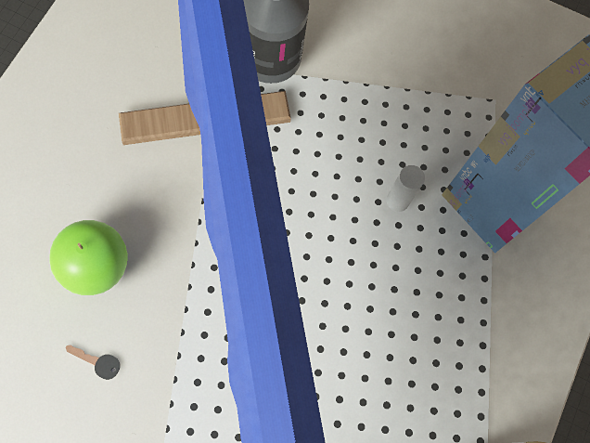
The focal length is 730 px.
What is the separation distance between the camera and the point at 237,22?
0.769 ft

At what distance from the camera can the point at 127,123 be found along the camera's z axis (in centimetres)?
67.5

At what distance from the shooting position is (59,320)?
0.63 metres

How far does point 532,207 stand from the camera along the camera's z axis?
1.880ft

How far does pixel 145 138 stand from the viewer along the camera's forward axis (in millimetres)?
674

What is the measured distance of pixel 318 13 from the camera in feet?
2.43

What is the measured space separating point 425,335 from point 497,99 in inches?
9.87

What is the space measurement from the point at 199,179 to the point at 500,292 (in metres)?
0.29

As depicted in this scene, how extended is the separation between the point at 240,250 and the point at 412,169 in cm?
43.6

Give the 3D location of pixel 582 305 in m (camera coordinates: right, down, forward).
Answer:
(0.261, 0.076, 0.664)

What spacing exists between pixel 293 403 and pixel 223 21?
4.74 inches

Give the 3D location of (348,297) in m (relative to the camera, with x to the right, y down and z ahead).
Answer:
(0.048, 0.068, 0.650)

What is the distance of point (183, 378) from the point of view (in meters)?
0.62

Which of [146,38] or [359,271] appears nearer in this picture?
[359,271]

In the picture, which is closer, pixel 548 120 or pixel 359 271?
pixel 548 120

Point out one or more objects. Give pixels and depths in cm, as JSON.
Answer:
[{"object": "key", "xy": [99, 363], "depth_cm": 61.4}, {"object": "box", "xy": [551, 139], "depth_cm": 50.1}, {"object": "cylinder", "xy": [405, 188], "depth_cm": 62.4}, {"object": "bottle", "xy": [276, 20], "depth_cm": 62.3}]

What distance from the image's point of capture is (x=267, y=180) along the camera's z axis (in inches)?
8.60
